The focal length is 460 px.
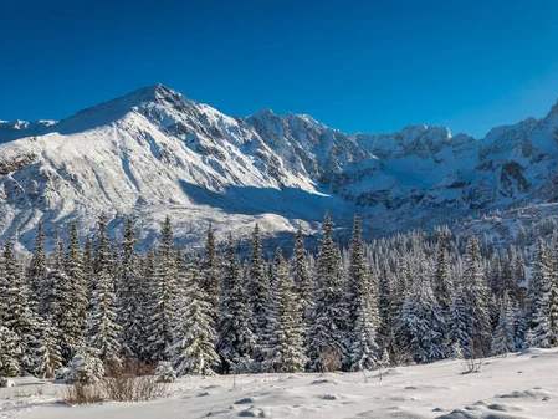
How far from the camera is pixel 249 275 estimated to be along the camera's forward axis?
4694 centimetres

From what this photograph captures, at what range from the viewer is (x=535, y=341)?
41.6 m

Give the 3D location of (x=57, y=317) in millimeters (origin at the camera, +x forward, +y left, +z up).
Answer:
(41071, 18967, -9332)

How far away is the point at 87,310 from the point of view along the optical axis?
1810 inches

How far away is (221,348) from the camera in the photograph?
141 feet

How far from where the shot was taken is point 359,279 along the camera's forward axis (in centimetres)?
4368

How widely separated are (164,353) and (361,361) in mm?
16367

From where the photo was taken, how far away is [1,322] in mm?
34130

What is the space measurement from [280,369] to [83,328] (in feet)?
61.8

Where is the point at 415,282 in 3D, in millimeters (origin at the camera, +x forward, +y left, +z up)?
(52774, -15892, -8552)

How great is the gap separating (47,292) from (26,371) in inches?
275

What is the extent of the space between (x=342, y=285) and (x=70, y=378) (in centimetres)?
2615

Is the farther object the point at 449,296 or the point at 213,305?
the point at 449,296

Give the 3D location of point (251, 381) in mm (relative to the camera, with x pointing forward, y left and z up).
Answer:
(18115, 1048, -6697)

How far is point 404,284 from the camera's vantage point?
185 ft

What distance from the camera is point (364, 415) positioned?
7.34 meters

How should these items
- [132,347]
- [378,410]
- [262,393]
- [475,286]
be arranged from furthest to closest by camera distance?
[475,286]
[132,347]
[262,393]
[378,410]

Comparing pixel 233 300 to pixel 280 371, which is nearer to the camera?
pixel 280 371

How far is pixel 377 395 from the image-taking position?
934 centimetres

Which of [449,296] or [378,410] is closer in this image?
[378,410]

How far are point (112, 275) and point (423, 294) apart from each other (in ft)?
110

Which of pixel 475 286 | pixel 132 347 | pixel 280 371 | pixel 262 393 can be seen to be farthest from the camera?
pixel 475 286

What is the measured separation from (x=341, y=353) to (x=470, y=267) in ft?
84.8
